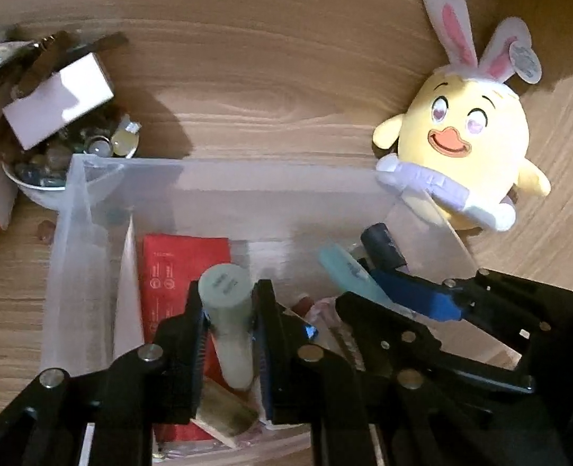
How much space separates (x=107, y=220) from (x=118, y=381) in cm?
15.6

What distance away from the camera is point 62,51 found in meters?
0.144

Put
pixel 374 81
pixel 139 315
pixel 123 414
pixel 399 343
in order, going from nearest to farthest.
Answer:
pixel 123 414 < pixel 399 343 < pixel 139 315 < pixel 374 81

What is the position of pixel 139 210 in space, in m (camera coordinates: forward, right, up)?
(0.195, -0.094, 0.014)

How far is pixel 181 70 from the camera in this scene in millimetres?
244

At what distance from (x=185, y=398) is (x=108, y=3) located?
260mm

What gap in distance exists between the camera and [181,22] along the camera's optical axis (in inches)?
8.31

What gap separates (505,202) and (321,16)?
271mm

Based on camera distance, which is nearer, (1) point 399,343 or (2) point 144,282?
(1) point 399,343

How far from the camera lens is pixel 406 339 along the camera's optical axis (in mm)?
133

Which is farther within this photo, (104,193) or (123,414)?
(104,193)

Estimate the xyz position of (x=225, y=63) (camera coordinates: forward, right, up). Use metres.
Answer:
(0.256, -0.050, 0.149)

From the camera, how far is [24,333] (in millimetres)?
146

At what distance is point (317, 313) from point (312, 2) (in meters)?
0.256

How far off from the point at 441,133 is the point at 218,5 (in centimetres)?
24.2

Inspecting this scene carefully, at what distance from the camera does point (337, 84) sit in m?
0.317

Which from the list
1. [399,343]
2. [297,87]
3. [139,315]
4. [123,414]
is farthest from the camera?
[297,87]

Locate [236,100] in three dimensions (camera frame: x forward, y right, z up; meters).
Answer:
(0.288, -0.045, 0.125)

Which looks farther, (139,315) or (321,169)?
(321,169)

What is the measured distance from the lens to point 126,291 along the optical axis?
16.8 centimetres

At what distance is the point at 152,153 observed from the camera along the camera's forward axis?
0.950ft

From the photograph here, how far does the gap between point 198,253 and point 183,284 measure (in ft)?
0.075

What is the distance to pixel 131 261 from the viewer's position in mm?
178
